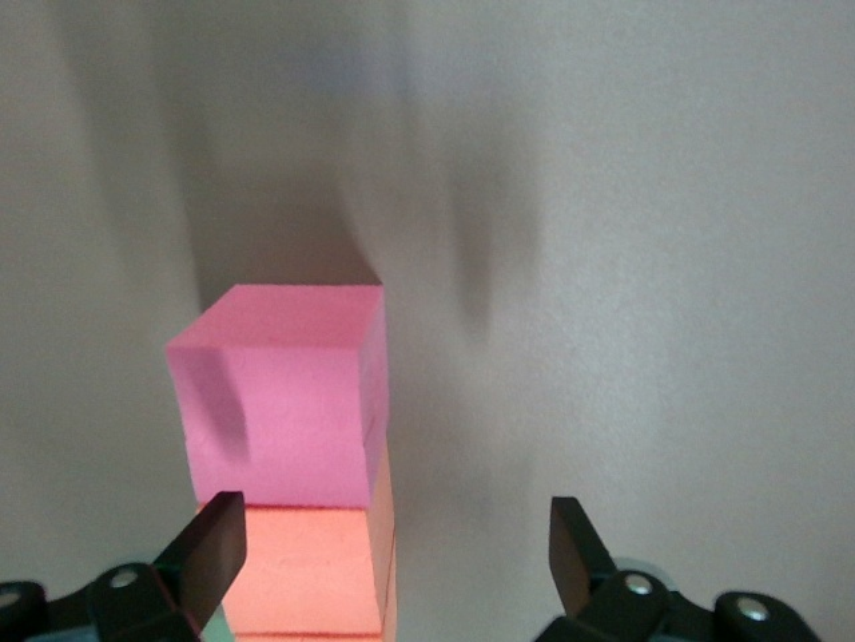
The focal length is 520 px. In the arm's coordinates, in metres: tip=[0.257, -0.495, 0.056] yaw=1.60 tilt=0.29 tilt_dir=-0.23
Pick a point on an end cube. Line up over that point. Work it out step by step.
End cube: at (281, 396)
Where the gripper would land: (418, 415)
Error right in the picture ≈ -0.035 m
Error up in the picture ≈ 0.042 m
Picture right, in the arm's axes = (cos(yaw), sin(yaw)) = (cos(1.60), sin(1.60)) = (-0.029, 1.000)
Picture up, in the arm's axes = (-sin(yaw), cos(yaw)) = (-1.000, -0.029)
Move = error right × picture right + error up × picture up = -0.035 × (-0.029, 1.000) + 0.042 × (-1.000, -0.029) = (-0.041, -0.036) m
Target = tip + move = (0.257, -0.495) + (-0.041, -0.036) = (0.216, -0.531) m
Length of the move = √((-0.041)² + (-0.036)²) = 0.055 m
Lined up already (within 0.02 m)? 0.055 ≥ 0.02, so no
